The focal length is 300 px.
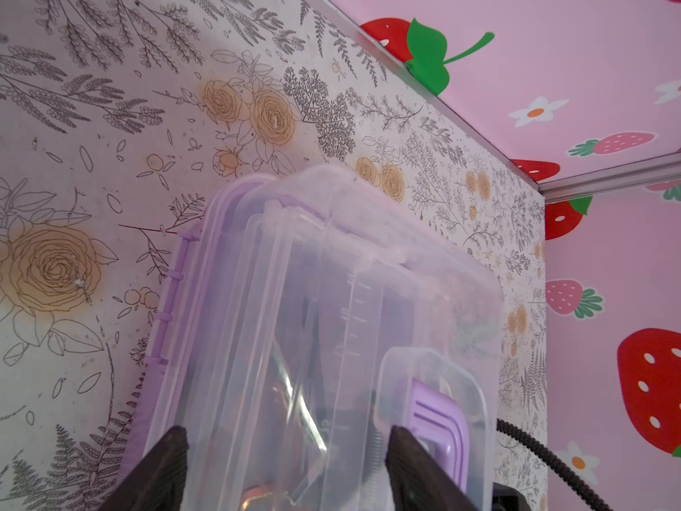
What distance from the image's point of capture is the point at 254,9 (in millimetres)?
230

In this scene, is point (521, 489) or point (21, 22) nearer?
point (21, 22)

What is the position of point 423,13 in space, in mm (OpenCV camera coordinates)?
(78, -226, 334)

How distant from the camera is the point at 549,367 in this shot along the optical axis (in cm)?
67.7

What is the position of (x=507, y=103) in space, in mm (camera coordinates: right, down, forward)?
(220, -192, 469)

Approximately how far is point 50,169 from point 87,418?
122mm

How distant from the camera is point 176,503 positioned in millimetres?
73

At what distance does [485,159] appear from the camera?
0.495m

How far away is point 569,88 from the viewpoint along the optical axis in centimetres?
44.8

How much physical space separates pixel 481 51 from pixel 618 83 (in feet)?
0.616

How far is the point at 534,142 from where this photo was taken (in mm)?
567

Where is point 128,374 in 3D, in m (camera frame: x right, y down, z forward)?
(-0.119, 0.062, 0.150)

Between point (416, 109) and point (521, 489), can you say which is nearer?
point (416, 109)

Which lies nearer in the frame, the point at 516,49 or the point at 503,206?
the point at 516,49

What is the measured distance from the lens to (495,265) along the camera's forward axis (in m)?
0.496

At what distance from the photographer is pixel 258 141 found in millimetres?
222

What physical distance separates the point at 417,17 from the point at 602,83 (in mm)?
262

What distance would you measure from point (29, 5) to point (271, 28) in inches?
5.99

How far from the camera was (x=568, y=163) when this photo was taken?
636mm

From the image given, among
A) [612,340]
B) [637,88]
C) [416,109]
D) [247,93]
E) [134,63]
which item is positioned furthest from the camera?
[612,340]

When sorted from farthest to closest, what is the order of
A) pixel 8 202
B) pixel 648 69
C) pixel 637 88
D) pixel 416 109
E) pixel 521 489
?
pixel 521 489
pixel 637 88
pixel 648 69
pixel 416 109
pixel 8 202

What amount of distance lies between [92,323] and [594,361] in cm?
78.0

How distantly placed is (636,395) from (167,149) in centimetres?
77.8
